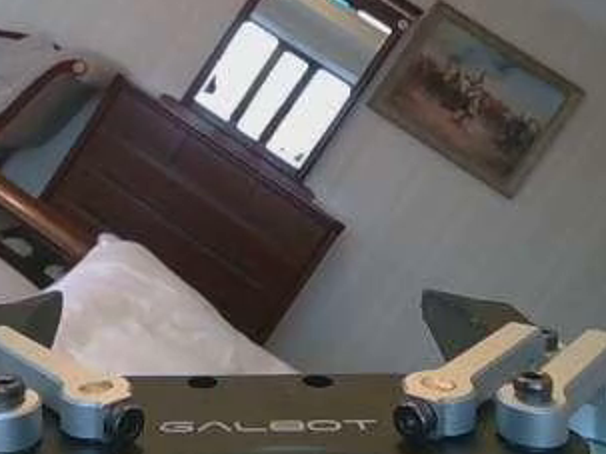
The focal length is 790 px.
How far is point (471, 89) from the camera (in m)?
3.708
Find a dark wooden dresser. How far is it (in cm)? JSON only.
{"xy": [151, 175], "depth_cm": 338.9}
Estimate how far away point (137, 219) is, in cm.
339.5
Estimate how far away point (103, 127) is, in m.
3.412
